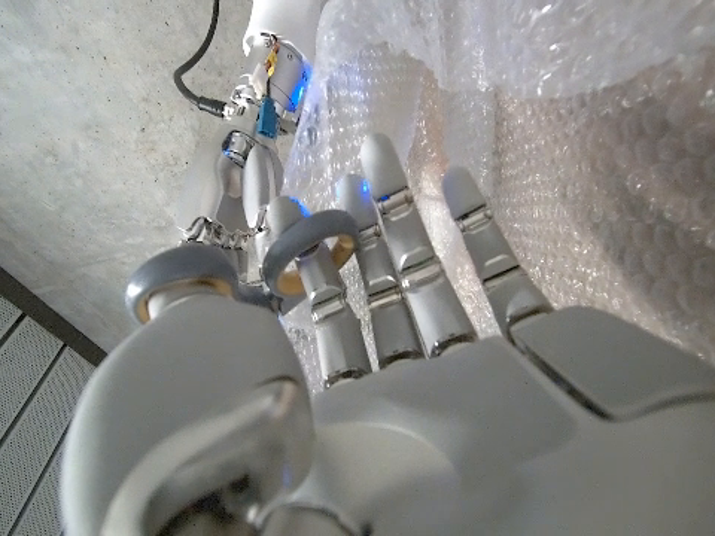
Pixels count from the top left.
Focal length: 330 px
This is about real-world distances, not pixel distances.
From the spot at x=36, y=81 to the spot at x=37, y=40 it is 9.6 centimetres.
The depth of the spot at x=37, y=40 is 74.4 centimetres.
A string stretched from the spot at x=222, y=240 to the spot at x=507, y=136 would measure 25.5 centimetres.
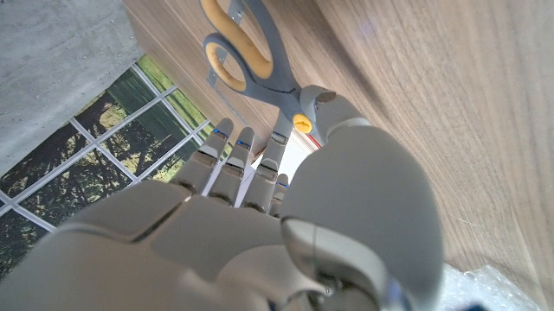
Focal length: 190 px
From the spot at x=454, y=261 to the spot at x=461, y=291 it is 3.7 centimetres.
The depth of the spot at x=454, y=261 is 29.0 centimetres.
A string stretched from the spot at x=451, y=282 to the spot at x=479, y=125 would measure 27.5 centimetres.
